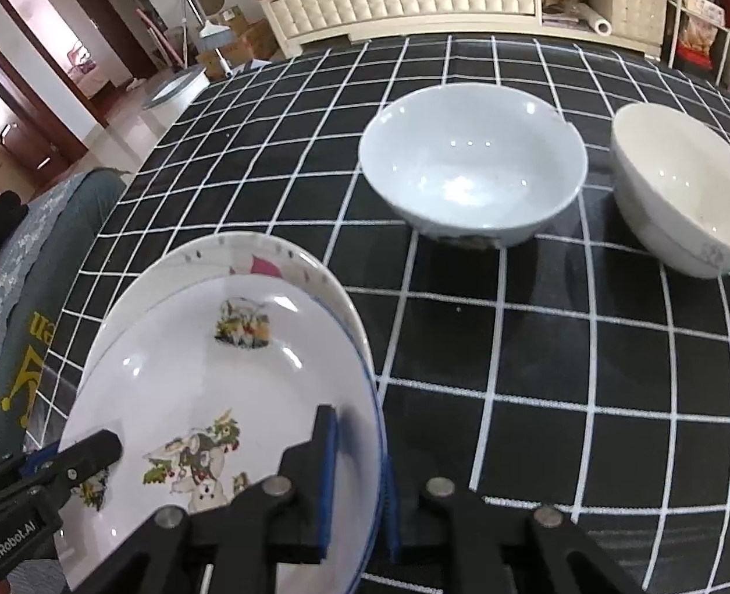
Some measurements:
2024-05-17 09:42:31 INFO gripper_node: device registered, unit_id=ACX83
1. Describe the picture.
A robot gripper is at a plate with cartoon designs on a table covered in a black grid-patterned cloth, with two bowls nearby and a room in the background.
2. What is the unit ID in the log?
The unit ID is ACX83.
3. Would you say the spot at (407, 46) sits under 0.7 m away from the camera? Write 1 for yes and 0 for no.
1
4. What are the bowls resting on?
a black-and-white checked tablecloth
5. how far between the pale blue bowl at (472, 163) and the spot at (244, 451)
0.193 m
6. How far back from the lens is the spot at (244, 451)?
0.139 m
7. Give the depth of the pale blue bowl at (472, 163) relative to the camera.
0.191 m
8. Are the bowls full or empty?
Empty
